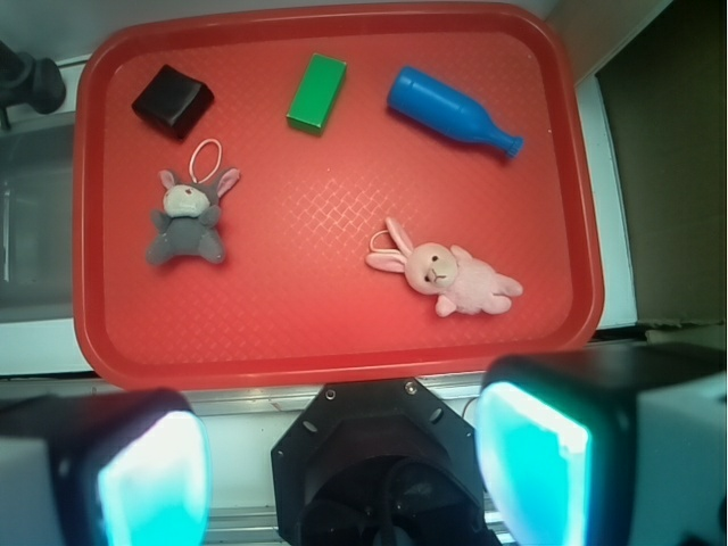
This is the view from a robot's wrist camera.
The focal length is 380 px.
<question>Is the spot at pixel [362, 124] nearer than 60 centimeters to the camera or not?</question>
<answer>yes</answer>
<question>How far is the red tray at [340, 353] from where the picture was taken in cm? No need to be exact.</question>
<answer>The distance from the camera to the red tray at [340, 353] is 30 centimeters.</answer>
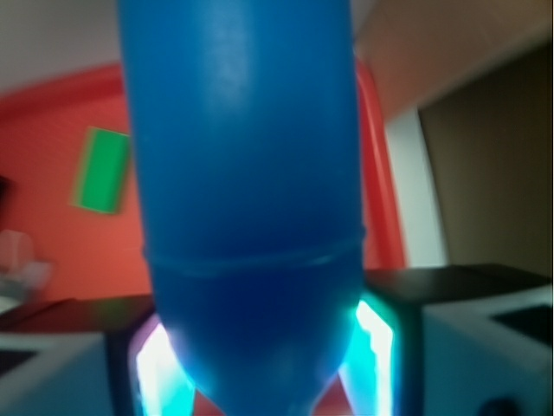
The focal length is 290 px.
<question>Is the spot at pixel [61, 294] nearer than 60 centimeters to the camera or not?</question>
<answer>yes</answer>
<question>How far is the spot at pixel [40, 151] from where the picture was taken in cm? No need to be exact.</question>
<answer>The distance from the camera to the spot at pixel [40, 151] is 22 centimeters.</answer>
